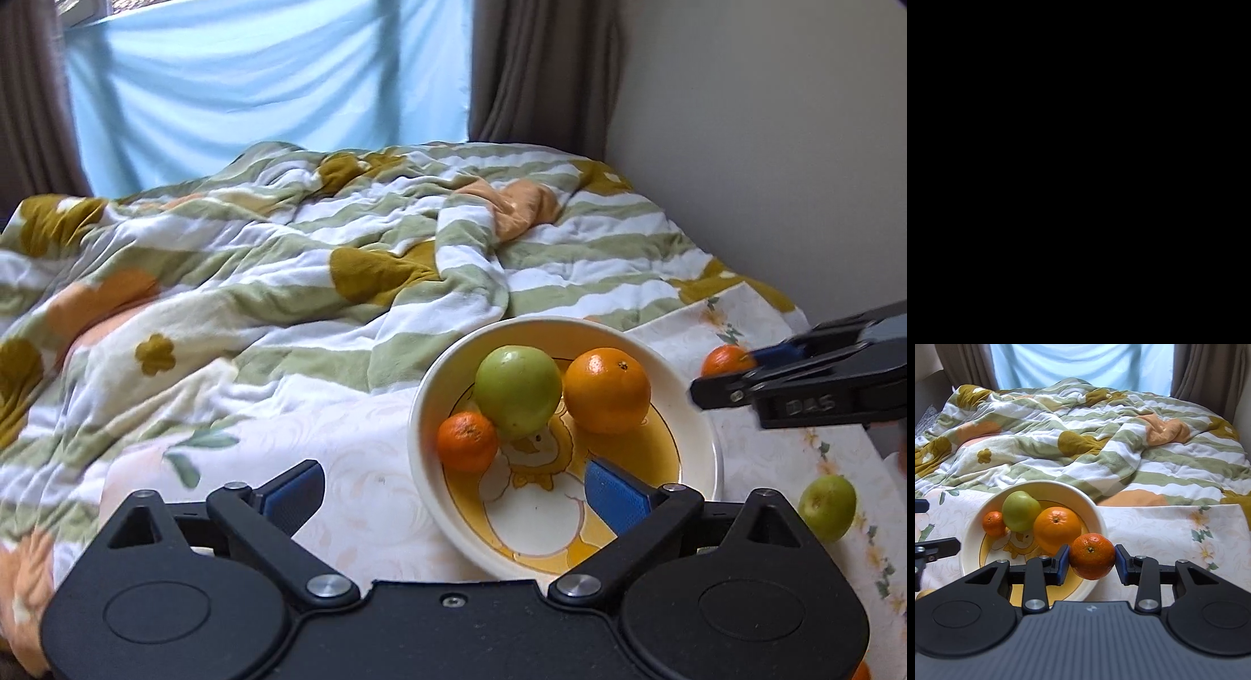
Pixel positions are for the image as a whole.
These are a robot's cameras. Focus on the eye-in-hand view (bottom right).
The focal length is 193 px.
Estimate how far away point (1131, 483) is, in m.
0.539
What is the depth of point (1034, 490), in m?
0.274
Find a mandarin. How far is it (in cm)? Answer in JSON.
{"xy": [1092, 556], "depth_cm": 11.7}
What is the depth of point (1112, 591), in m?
0.207
